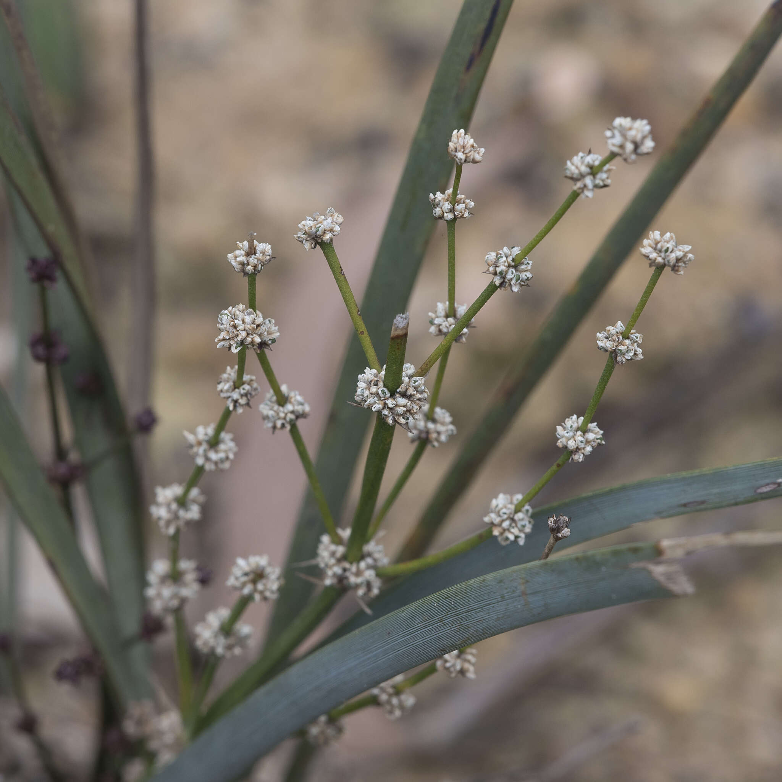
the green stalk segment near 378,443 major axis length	5 cm
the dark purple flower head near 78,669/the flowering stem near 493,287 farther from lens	The dark purple flower head
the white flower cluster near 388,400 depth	20 cm
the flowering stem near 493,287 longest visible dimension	5 cm
